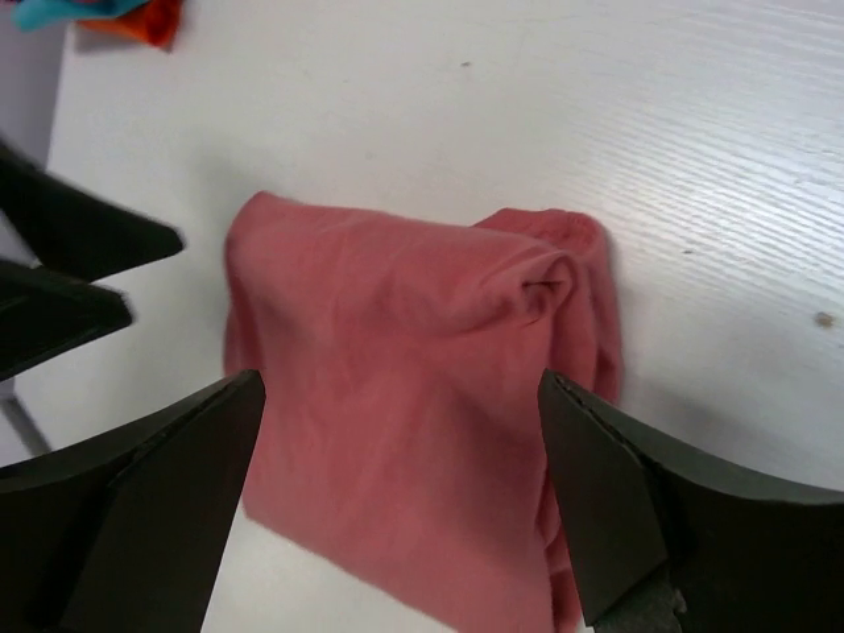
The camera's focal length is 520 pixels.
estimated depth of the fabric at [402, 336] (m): 0.230
